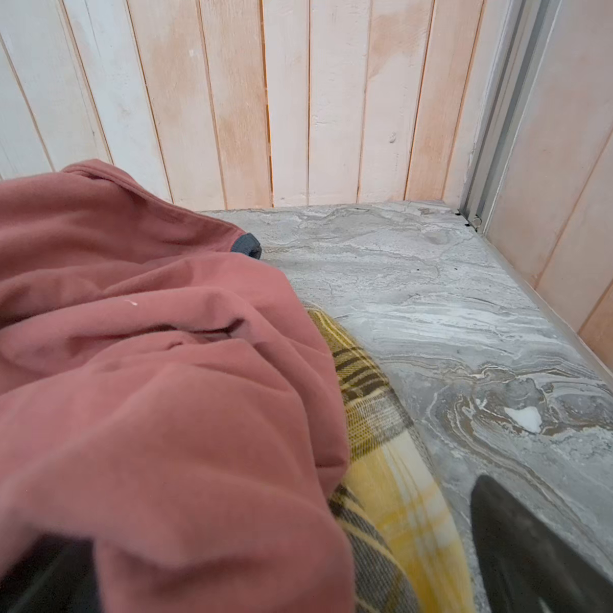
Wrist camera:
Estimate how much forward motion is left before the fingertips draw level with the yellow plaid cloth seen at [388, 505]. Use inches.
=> About 1.3 in.
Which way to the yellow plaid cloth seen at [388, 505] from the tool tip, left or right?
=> Right.
